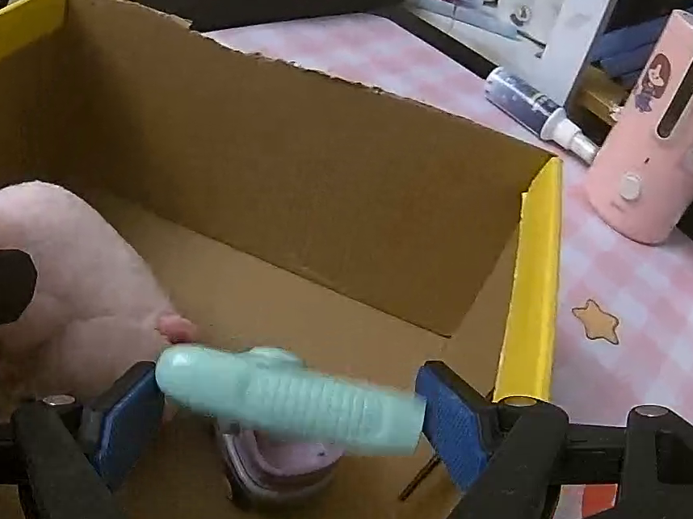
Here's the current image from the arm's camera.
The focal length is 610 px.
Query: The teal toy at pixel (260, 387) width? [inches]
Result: Around 0.7 inches, I'd say.
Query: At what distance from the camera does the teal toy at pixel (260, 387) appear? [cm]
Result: 12.7 centimetres, roughly.
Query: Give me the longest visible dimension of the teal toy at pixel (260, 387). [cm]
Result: Roughly 6.0 centimetres at its longest.
